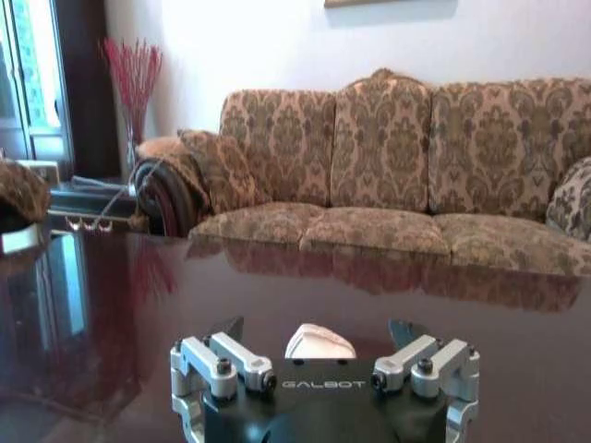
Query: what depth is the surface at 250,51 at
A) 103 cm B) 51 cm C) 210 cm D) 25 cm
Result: C
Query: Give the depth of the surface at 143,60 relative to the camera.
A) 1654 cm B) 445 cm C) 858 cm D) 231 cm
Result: D
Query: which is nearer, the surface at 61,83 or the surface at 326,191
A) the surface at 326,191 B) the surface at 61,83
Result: A
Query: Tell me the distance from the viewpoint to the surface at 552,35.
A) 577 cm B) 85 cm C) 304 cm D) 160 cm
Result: D
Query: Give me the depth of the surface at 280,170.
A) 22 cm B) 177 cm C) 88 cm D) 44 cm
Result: B
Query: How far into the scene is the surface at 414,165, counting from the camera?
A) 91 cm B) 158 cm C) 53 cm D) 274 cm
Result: B
